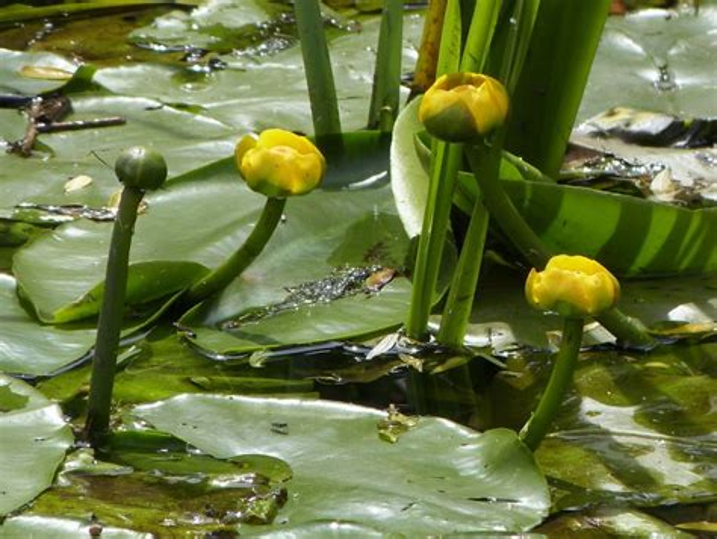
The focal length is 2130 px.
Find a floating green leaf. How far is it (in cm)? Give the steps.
Pixel: (368, 465)
Opposite edges: (138, 411), (546, 504)
Apparent span = sqrt((546 - 138)^2 + (504 - 411)^2) = 418 px
Real span: about 18.8 cm
Distance = focal length * real span / apparent span = 2130 * 18.8 / 418 = 95.8 cm
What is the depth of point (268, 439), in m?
0.979
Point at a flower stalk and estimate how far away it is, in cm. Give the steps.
Pixel: (115, 283)
Opposite edges: (91, 444), (139, 147)
Apparent span = sqrt((139 - 91)^2 + (444 - 147)^2) = 301 px
Real span: about 13.2 cm
Distance = focal length * real span / apparent span = 2130 * 13.2 / 301 = 93.4 cm
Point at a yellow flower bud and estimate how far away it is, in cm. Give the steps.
Pixel: (572, 286)
Opposite edges: (525, 285), (619, 289)
Apparent span = sqrt((619 - 525)^2 + (289 - 285)^2) = 94 px
Real span: about 4.1 cm
Distance = focal length * real span / apparent span = 2130 * 4.1 / 94 = 92.9 cm
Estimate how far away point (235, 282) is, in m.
1.147
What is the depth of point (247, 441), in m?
0.979
